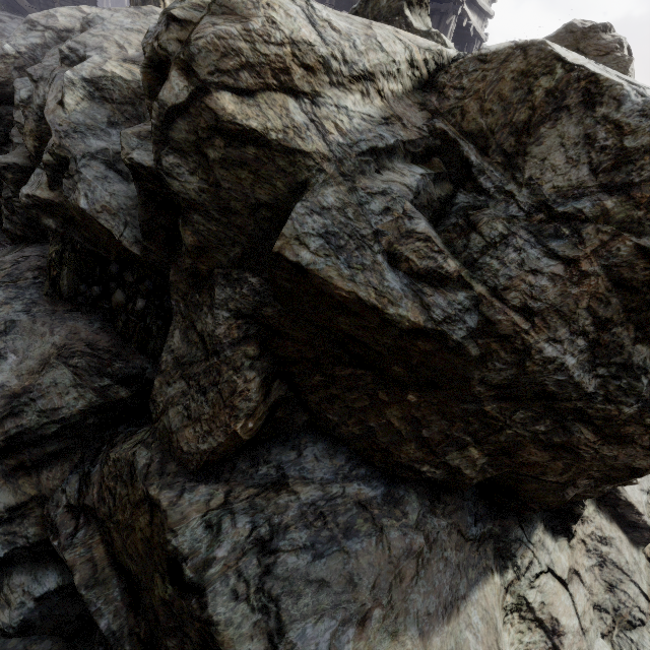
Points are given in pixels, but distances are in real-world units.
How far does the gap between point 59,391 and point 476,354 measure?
3958 millimetres

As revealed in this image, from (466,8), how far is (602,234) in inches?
496

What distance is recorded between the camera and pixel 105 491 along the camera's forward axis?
118 inches

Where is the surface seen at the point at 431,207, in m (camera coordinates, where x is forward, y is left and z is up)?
(2.43, -0.79, 0.88)

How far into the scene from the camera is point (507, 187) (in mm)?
2393

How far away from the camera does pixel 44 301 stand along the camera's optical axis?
13.2 feet

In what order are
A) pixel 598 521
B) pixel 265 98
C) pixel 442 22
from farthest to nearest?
1. pixel 442 22
2. pixel 598 521
3. pixel 265 98

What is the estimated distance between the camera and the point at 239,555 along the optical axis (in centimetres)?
231

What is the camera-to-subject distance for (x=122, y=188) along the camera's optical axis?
3.27m

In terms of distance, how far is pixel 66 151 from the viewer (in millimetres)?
3447

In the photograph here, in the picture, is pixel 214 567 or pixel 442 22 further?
pixel 442 22

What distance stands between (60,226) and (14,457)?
2.63 meters

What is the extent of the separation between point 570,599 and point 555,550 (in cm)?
48

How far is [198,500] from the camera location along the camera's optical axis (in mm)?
2475

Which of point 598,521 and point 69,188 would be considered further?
point 598,521

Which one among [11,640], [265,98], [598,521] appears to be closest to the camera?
[265,98]

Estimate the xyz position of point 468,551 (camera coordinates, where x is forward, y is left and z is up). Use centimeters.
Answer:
(321, -142, -224)

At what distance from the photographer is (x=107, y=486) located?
2.98 metres

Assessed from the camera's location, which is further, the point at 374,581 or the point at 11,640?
the point at 11,640

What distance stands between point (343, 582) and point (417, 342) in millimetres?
1820

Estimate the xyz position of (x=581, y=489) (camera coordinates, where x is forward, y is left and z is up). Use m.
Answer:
(3.22, -2.54, -1.62)

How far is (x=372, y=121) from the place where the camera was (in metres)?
2.31

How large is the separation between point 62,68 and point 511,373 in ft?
20.1
